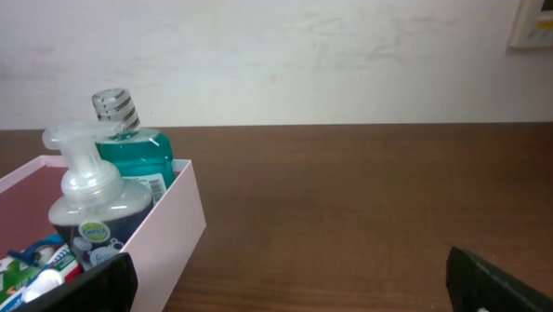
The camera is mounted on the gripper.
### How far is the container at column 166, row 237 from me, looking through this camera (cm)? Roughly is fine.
~28 centimeters

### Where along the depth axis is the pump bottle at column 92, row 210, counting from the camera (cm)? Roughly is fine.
~25 centimeters

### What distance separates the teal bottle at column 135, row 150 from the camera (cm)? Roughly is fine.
~28 centimeters

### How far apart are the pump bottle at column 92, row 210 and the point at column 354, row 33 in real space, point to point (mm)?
~485 millimeters

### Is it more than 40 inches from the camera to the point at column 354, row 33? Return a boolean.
false

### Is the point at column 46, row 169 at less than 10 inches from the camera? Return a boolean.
false

